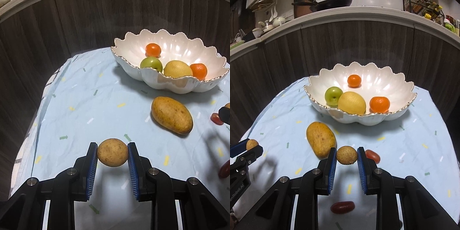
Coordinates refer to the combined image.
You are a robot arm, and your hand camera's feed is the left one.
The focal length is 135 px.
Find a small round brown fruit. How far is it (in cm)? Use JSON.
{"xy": [112, 152], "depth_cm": 10.4}
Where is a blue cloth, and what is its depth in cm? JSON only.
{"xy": [81, 116], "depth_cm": 23.0}
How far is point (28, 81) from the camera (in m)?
0.683
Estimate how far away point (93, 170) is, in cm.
8.7
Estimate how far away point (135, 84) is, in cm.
27.5
